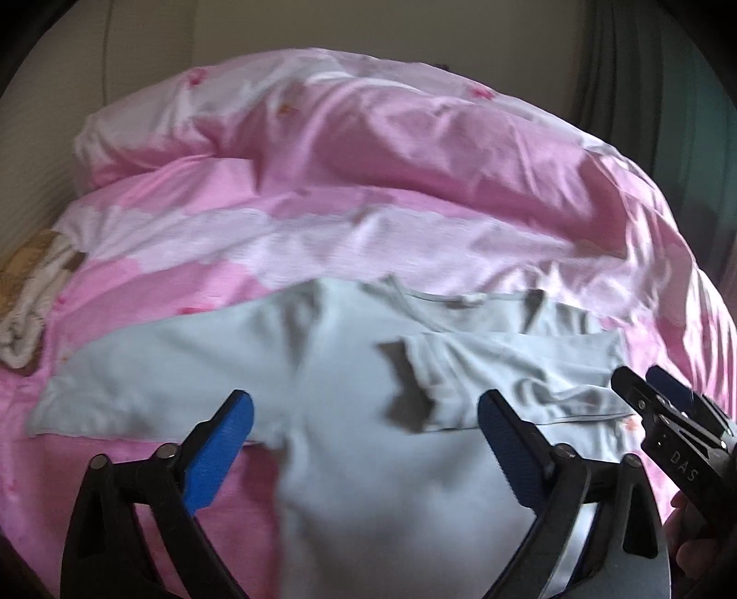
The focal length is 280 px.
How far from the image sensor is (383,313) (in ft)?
0.783

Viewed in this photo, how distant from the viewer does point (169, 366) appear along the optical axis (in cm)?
17.8

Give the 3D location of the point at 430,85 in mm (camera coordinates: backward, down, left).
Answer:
(-382, -413, -120)

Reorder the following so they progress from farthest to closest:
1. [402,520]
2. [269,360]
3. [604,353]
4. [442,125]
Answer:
[442,125] → [604,353] → [269,360] → [402,520]

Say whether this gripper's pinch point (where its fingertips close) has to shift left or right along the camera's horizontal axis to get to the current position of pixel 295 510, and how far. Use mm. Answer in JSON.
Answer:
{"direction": "left", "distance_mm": 40}

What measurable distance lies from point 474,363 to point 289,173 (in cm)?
36.4

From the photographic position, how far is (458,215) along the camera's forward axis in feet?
1.034

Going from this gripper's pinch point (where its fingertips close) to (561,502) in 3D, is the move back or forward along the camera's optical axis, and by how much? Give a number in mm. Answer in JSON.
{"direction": "back", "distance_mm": 87}

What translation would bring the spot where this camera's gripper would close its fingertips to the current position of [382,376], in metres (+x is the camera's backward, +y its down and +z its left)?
(-0.068, 0.010, -0.013)

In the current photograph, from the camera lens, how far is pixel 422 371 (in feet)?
0.624

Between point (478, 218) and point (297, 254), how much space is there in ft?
0.713

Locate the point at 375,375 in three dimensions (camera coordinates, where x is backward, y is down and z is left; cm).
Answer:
(-19.8, 4.4, -0.7)

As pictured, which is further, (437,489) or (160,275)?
(160,275)

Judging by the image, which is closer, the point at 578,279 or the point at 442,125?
the point at 578,279

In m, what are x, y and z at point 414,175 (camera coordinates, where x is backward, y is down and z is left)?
(-0.340, -0.182, -0.066)

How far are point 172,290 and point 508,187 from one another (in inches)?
15.79

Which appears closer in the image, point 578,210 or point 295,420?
point 295,420

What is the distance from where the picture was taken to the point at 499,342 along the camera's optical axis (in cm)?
22.3

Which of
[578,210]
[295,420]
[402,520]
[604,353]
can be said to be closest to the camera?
[402,520]

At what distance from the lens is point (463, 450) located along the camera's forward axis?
0.168 meters

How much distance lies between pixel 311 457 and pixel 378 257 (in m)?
0.207

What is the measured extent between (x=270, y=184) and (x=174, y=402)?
1.125ft

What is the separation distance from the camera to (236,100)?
1.211ft

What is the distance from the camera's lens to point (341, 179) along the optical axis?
0.375 metres

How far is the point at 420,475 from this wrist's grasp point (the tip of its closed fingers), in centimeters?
8.0

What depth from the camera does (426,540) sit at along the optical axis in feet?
0.407

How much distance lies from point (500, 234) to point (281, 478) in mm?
330
